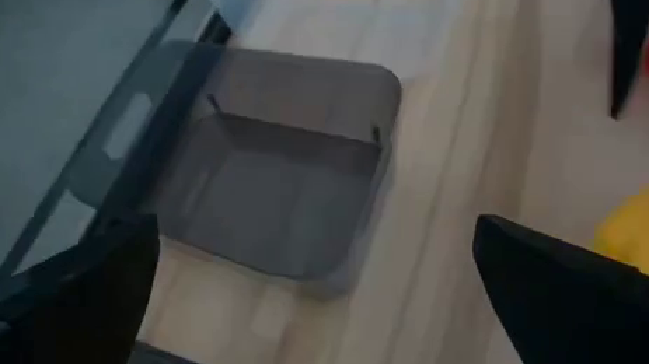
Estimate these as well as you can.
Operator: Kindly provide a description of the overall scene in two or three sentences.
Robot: The view looks down on a light wooden surface on which an open, empty grey container rests. Dark gripper fingers intrude from the lower left and right, and a yellow object is partly visible at the right edge. The image is somewhat blurred, and a grey area lies beyond the surface at the upper left.
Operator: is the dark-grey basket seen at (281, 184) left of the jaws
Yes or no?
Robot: yes
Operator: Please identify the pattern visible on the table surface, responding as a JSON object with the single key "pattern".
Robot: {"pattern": "wood grain"}
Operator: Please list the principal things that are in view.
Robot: Grey container, wooden surface, dark gripper fingers, partly visible yellow object
